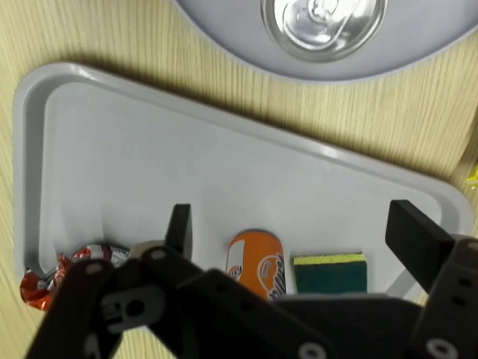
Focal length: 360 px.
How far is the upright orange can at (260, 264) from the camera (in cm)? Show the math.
Real span ~ 5.4 cm
Edges: (226, 264), (284, 264)
Apparent span = 284 - 226 = 58 px
Distance from the camera = focal length * real span / apparent span = 360 * 5.4 / 58 = 33.5 cm
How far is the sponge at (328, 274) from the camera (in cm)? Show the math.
Real span ~ 7.2 cm
Edges: (293, 276), (367, 272)
Apparent span = sqrt((367 - 293)**2 + (276 - 272)**2) = 74 px
Distance from the camera = focal length * real span / apparent span = 360 * 7.2 / 74 = 35.0 cm
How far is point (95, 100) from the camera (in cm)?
30.2
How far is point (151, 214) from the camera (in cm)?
36.0
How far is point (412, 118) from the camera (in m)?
0.29
